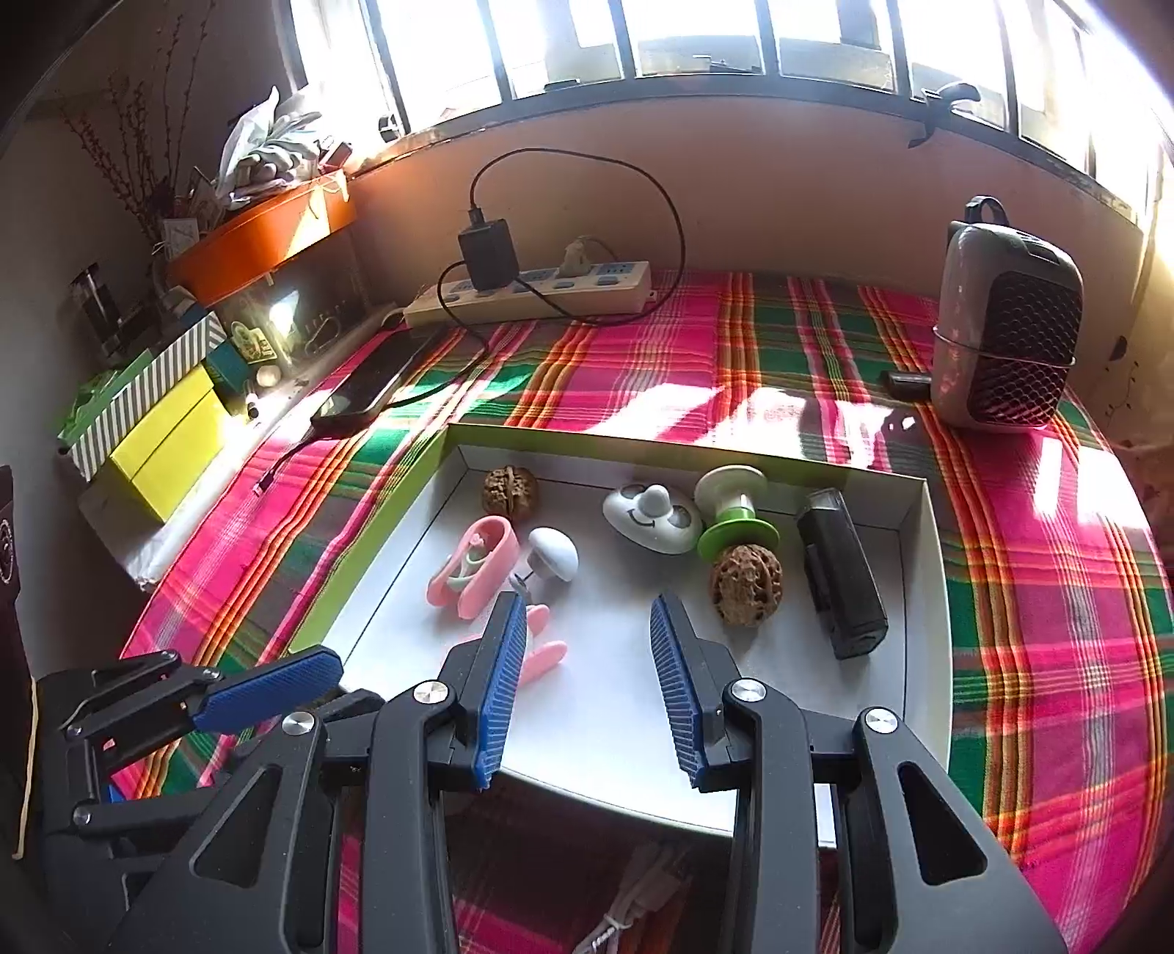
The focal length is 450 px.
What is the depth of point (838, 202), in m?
0.33
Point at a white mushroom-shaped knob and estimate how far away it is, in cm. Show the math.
Position in the image: (552, 551)
Endpoints: (552, 576), (554, 529)
Size in the image = sqrt((554 - 552)^2 + (576 - 529)^2) = 47 px
Physical size ≈ 1.9 cm
Depth = focal length * physical size / size in the image = 450 * 1.9 / 47 = 18.2 cm
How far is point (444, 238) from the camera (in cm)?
48.1
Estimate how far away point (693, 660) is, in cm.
8.8
